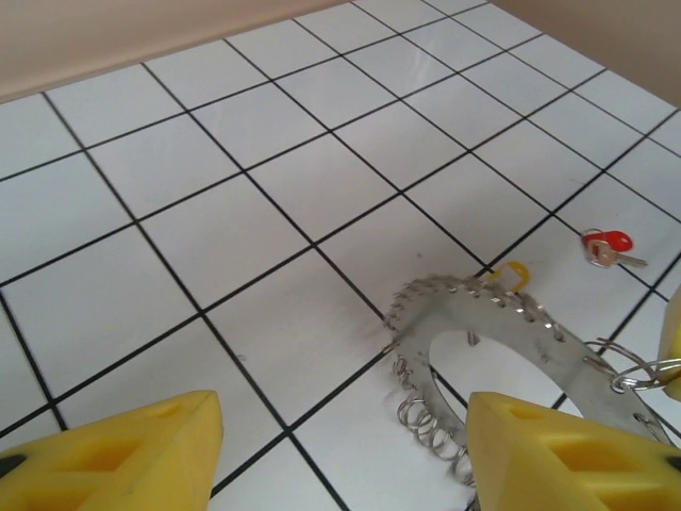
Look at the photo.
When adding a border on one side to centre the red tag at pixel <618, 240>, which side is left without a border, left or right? Left
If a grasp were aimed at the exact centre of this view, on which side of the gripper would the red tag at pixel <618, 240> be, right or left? Right
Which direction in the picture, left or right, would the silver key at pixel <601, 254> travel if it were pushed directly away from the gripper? Right
